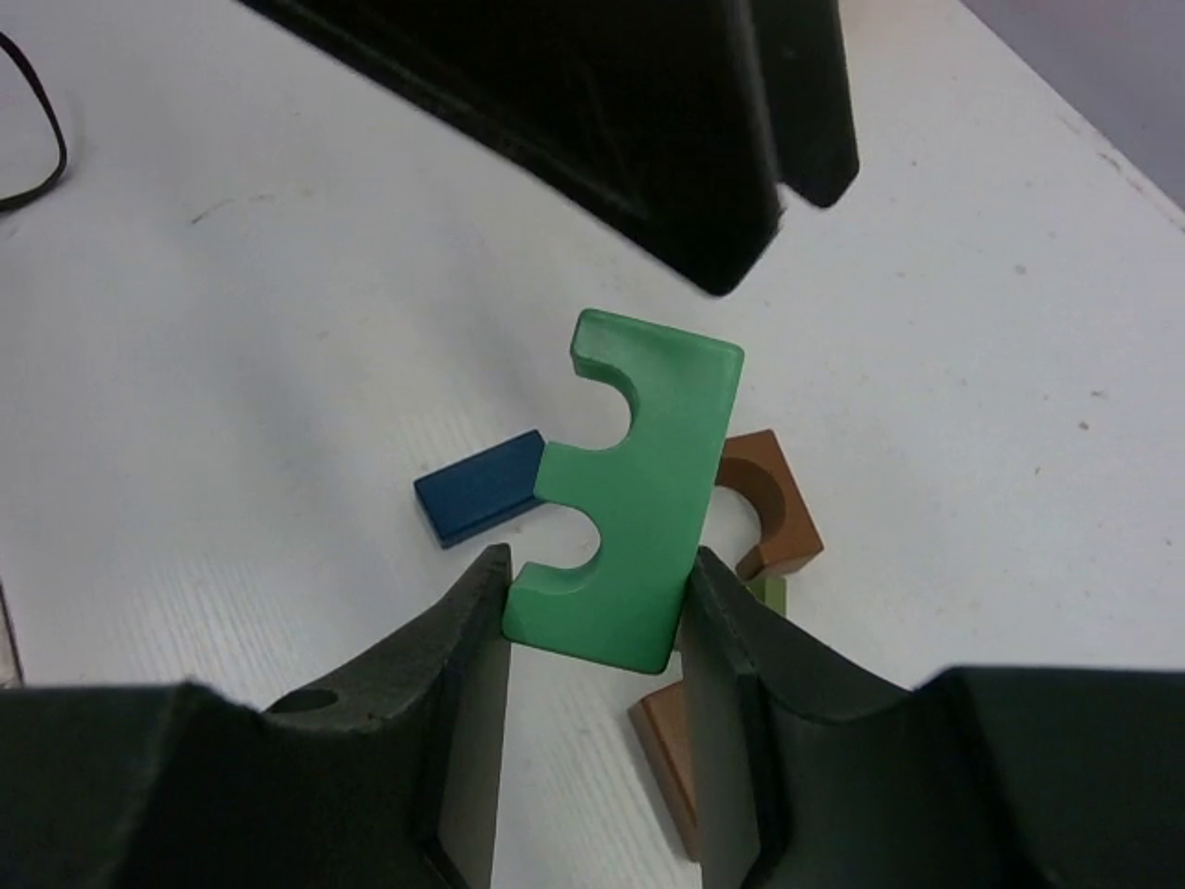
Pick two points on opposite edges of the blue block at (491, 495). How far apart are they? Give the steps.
Actual size ≈ 3.1 cm
Opposite edges: (474, 454), (503, 521)
Size in the image = √((503 − 474)² + (521 − 454)²) = 73 px
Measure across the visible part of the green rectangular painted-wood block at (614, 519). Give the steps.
Actual size ≈ 6.1 cm
Opposite edges: (581, 656), (663, 326)
Size in the image = √((663 − 581)² + (656 − 326)²) = 340 px
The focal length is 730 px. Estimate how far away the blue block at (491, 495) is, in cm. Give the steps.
Depth = focal length × actual size ÷ size in the image = 730 × 3.1 ÷ 73 = 31.0 cm
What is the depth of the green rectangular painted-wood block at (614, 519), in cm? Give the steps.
Depth = focal length × actual size ÷ size in the image = 730 × 6.1 ÷ 340 = 13.1 cm
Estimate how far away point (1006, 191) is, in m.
0.468
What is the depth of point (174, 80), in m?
0.406
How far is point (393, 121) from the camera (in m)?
0.417
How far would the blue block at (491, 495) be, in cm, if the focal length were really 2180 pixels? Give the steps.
Depth = focal length × actual size ÷ size in the image = 2180 × 3.1 ÷ 73 = 92.6 cm
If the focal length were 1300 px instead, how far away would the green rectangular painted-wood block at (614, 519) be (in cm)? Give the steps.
Depth = focal length × actual size ÷ size in the image = 1300 × 6.1 ÷ 340 = 23.3 cm
